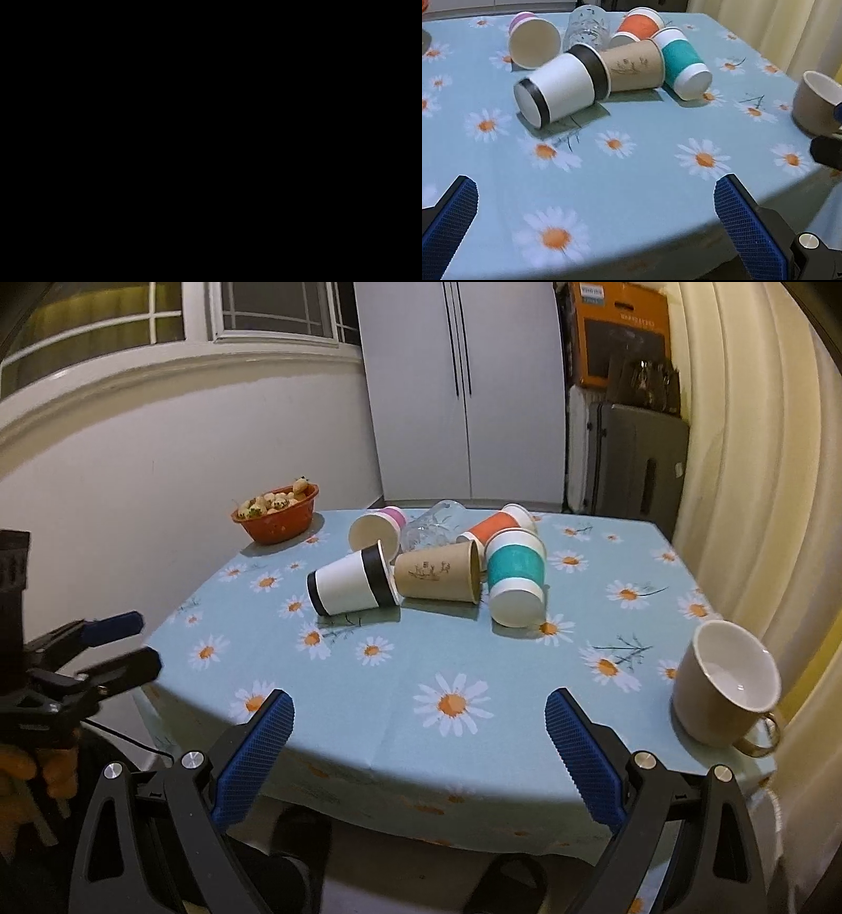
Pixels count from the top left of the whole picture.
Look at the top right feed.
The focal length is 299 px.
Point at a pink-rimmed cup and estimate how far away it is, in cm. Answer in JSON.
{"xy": [532, 39], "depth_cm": 39.9}
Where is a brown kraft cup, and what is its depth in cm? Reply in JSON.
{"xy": [636, 65], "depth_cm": 36.6}
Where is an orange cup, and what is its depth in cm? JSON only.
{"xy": [640, 25], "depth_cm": 44.8}
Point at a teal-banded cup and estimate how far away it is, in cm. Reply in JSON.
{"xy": [682, 63], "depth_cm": 38.1}
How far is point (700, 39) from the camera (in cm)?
59.1
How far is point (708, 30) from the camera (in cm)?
63.5
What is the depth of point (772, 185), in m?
0.286
